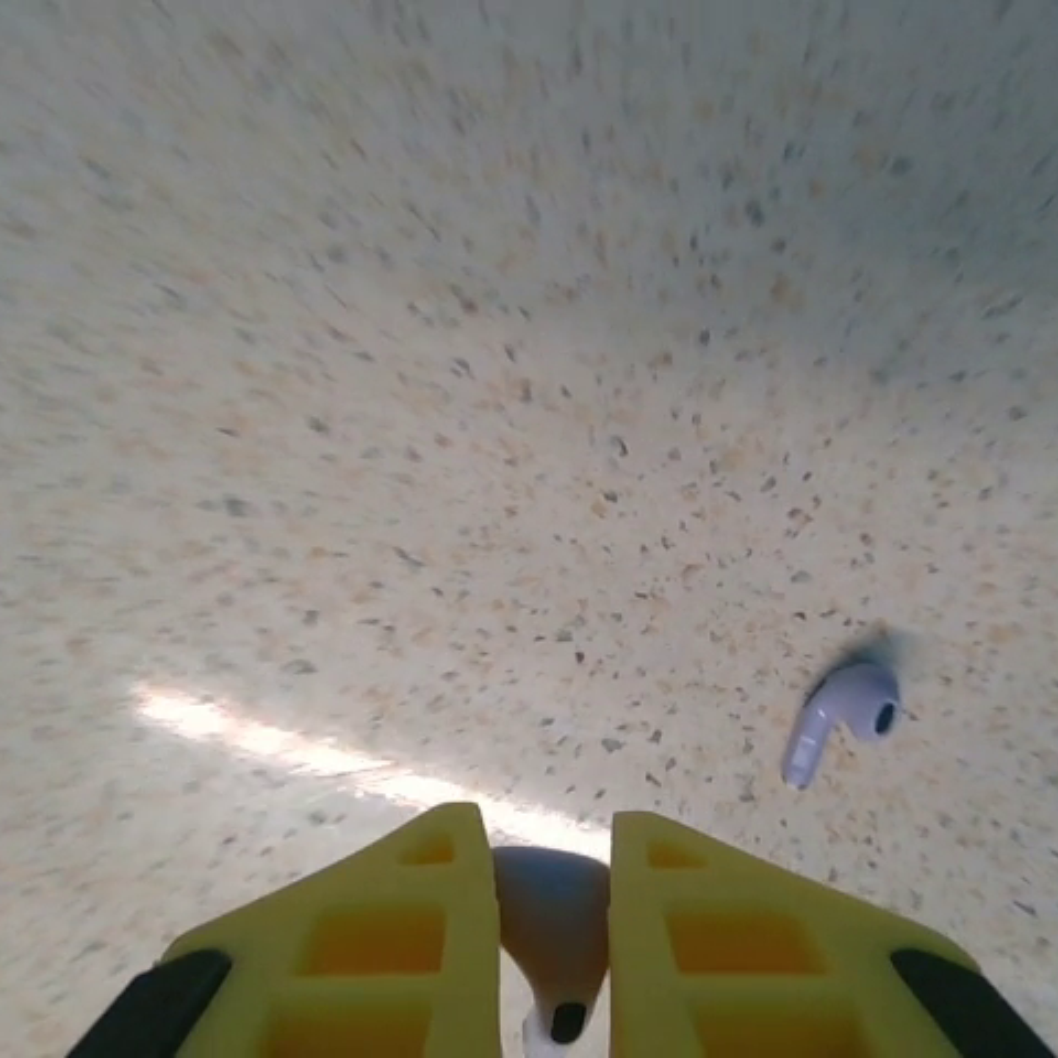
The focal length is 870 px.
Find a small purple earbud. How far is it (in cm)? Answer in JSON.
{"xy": [856, 695], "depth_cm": 17.0}
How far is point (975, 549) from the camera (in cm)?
17.4
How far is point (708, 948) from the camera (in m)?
0.072
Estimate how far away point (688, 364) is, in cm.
17.3
